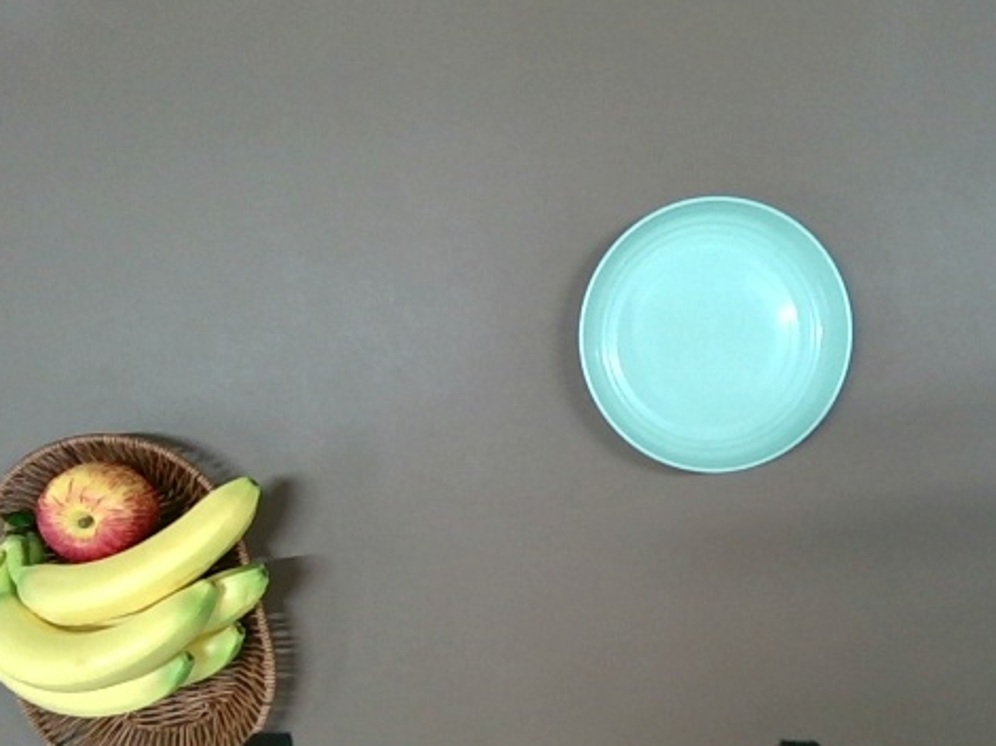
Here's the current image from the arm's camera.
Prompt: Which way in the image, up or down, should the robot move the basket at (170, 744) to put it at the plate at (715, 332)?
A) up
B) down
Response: A

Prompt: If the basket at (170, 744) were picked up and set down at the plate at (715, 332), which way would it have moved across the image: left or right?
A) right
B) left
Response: A

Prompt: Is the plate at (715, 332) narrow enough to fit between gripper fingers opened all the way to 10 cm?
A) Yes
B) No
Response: B

